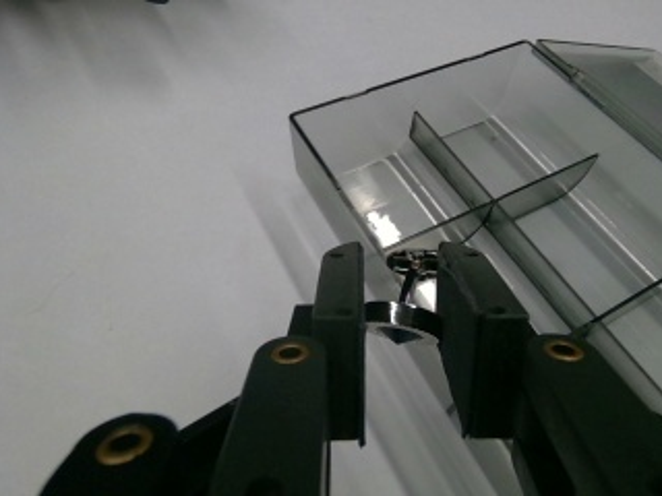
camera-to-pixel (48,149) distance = 23 cm
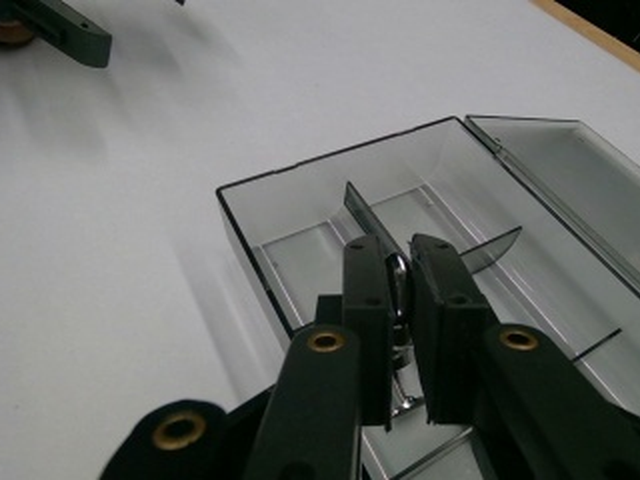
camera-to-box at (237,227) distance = 16 cm
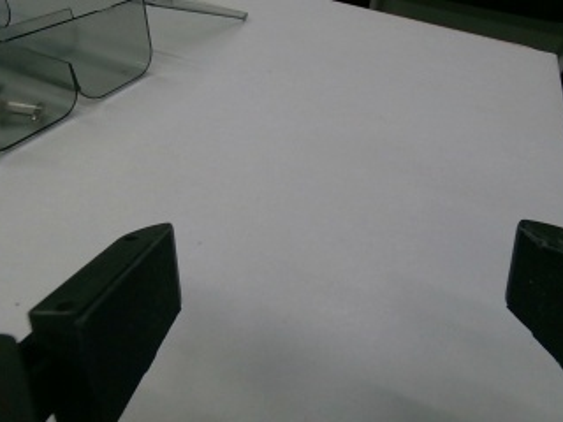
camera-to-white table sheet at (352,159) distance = 21 cm
